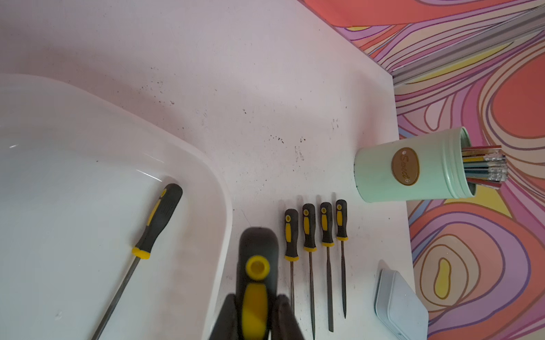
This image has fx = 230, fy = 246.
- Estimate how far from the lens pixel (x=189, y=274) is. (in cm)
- 19.5 cm
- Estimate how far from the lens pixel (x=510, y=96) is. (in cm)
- 55.7 cm
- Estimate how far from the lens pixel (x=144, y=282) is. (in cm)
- 18.3 cm
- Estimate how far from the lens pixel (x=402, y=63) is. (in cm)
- 66.5 cm
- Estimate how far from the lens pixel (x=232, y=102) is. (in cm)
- 27.8 cm
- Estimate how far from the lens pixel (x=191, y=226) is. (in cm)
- 21.0 cm
